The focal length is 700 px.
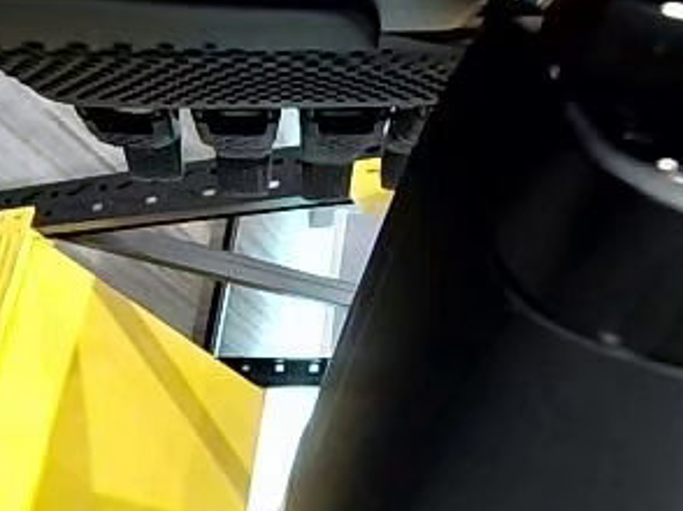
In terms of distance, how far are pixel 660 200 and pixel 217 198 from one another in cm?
48.4

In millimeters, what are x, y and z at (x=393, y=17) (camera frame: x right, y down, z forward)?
(4, -21, 61)

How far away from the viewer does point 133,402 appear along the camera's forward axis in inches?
26.30

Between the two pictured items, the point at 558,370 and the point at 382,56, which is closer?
the point at 558,370

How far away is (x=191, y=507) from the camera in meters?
0.741

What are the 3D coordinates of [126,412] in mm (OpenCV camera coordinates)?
(-206, 151, 660)

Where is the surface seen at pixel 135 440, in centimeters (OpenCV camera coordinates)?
(-20.0, 17.9, 66.8)

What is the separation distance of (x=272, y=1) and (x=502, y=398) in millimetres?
38

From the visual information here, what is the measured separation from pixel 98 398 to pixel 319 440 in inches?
23.81

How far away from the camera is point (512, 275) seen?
5.5 cm

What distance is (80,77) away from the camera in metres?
0.090

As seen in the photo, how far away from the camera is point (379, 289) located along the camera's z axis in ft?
0.224

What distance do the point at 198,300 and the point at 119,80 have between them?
38.85 inches

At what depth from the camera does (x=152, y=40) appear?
6.8 cm

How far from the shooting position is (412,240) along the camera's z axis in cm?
6.3

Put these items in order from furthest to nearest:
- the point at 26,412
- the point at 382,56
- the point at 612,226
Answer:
the point at 26,412 → the point at 382,56 → the point at 612,226

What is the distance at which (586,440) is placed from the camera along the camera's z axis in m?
0.058

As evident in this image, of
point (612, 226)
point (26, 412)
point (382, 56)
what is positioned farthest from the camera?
point (26, 412)

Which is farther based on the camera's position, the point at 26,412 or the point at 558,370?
the point at 26,412

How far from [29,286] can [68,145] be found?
1.104ft

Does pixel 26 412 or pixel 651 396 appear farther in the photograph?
pixel 26 412

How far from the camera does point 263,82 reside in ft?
0.300
